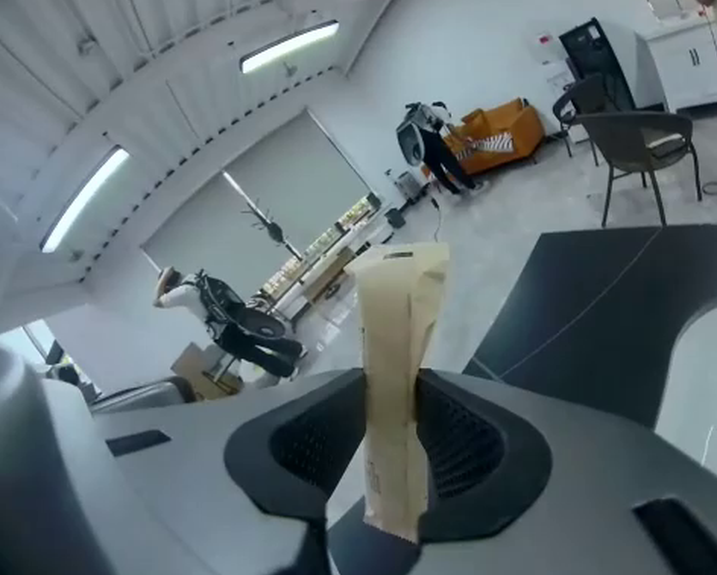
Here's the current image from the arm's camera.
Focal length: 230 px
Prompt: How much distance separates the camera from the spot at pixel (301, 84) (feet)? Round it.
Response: around 10 feet

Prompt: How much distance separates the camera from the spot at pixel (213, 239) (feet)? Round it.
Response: around 11 feet

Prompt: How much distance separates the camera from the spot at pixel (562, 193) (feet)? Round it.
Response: around 4 feet

